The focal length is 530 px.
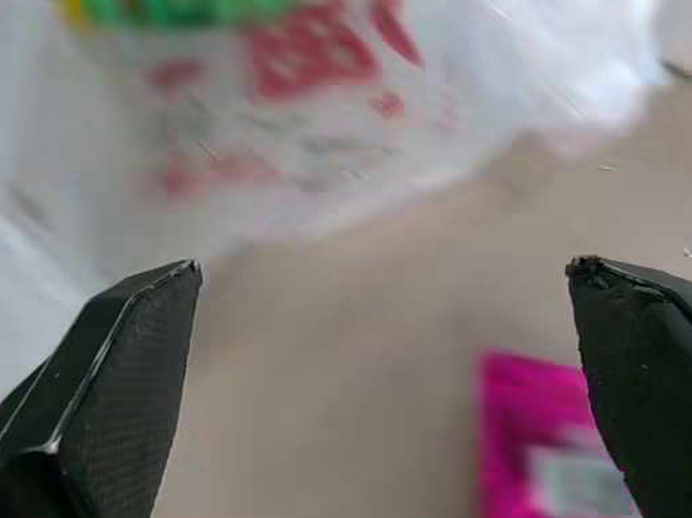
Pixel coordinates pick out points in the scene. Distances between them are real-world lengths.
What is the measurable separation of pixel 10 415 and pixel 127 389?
0.53 inches

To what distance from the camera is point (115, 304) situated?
7.3 cm

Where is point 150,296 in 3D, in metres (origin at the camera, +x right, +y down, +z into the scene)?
(-0.029, 0.006, 0.079)

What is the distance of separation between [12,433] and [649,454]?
0.266 feet

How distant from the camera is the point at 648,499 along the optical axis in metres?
0.076

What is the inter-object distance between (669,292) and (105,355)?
0.077 meters

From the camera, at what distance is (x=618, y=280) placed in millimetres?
85

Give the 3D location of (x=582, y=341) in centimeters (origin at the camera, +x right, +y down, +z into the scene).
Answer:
(4.3, 1.5, 9.8)

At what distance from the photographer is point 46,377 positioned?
6.3cm

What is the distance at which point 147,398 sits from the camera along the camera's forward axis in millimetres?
76

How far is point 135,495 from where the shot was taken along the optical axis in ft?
0.232

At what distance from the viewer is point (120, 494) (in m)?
0.067

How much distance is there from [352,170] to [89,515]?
226 millimetres

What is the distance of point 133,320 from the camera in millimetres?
72

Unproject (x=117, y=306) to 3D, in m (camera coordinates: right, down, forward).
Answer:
(-0.031, 0.006, 0.072)

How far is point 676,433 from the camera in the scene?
2.75 inches
